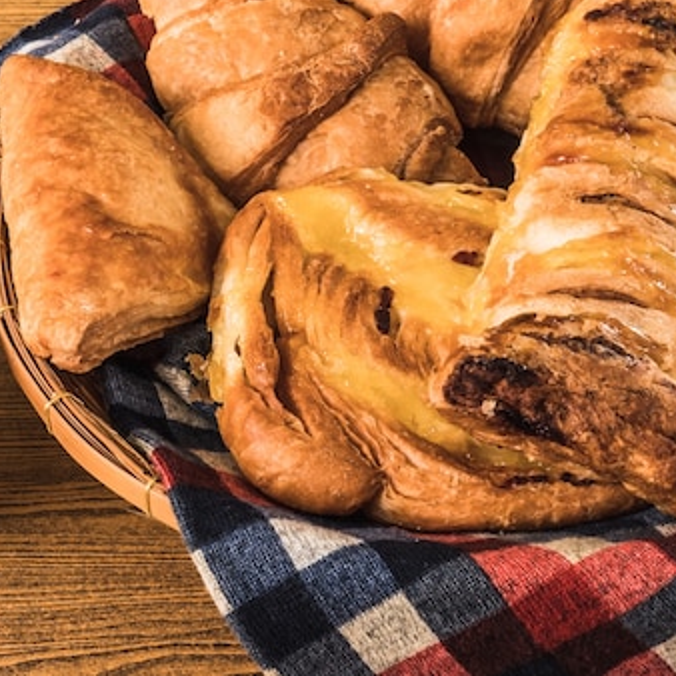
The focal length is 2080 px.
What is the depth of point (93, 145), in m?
0.557
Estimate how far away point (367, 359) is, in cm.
52.2
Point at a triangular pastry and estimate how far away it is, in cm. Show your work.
Position in the image: (99, 213)
Edge pixels: (55, 65), (135, 345)
Apparent span = sqrt((135 - 55)^2 + (345 - 65)^2) = 291 px
Physical span ≈ 7.7 cm
Depth = focal length * physical span / apparent span = 2080 * 7.7 / 291 = 55.0 cm
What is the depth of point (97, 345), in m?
0.533
